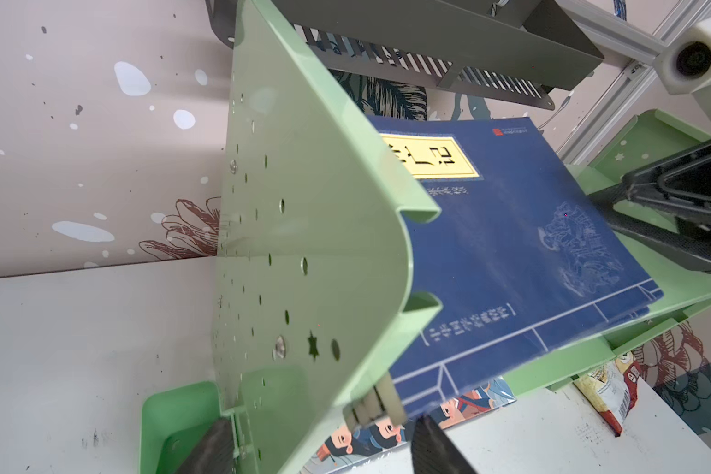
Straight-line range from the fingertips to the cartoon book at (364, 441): 16.6 centimeters.
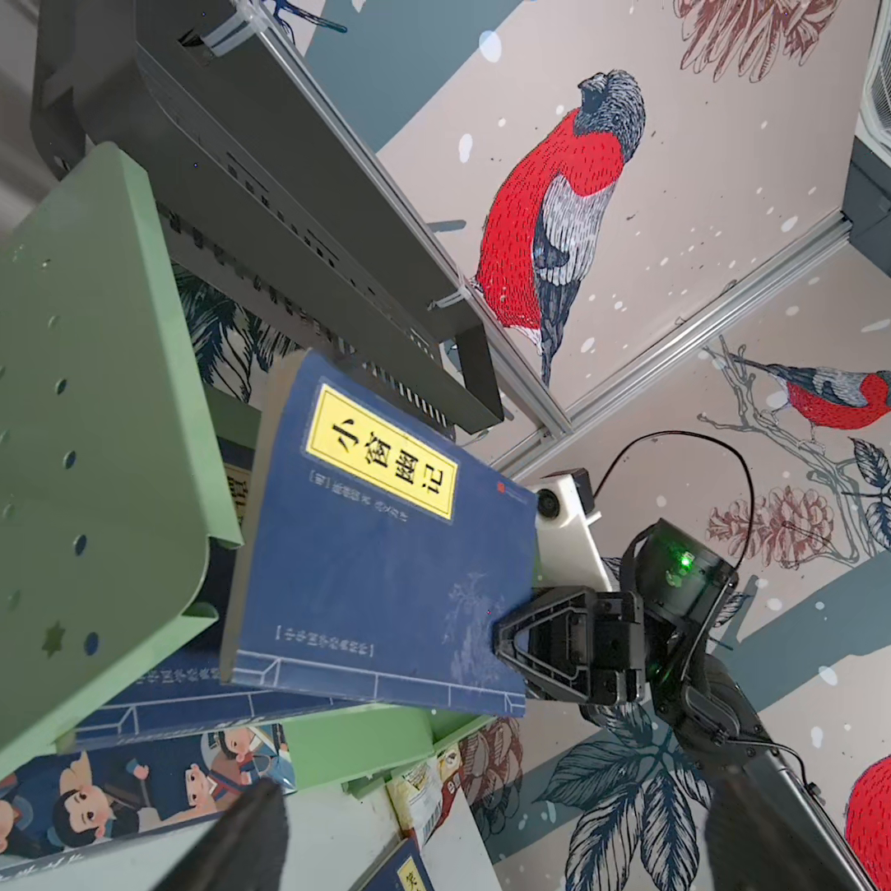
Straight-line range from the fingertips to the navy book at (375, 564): 15.9 centimeters.
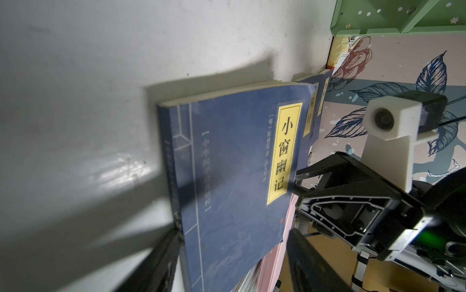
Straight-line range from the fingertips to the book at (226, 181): 2.9 centimeters.
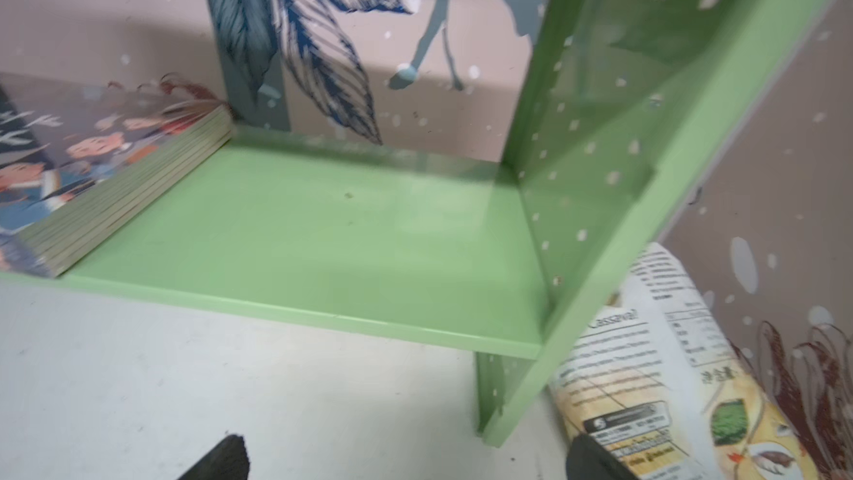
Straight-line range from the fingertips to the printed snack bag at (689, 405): 24.7 centimeters.
